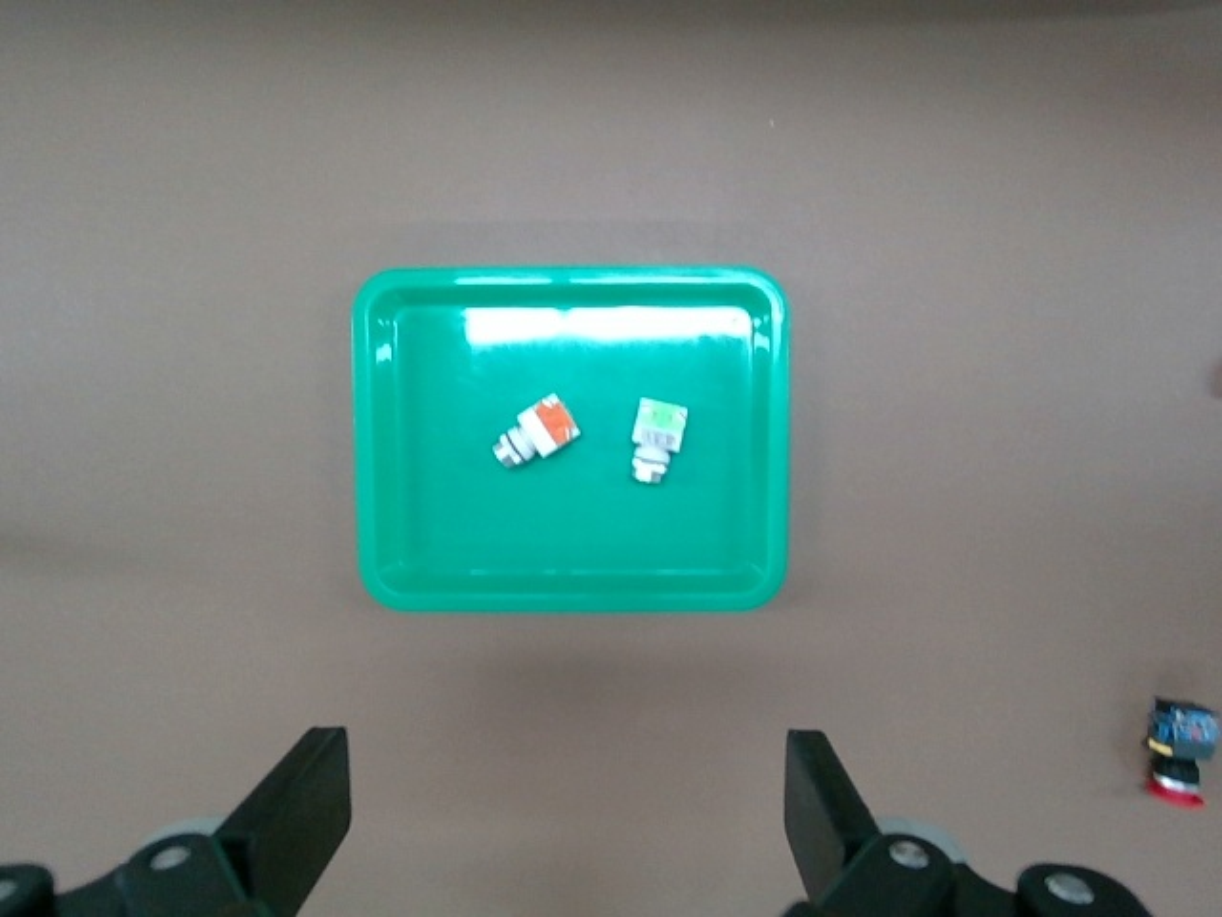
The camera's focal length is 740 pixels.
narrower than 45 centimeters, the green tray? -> yes
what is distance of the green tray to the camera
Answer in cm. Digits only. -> 58.7
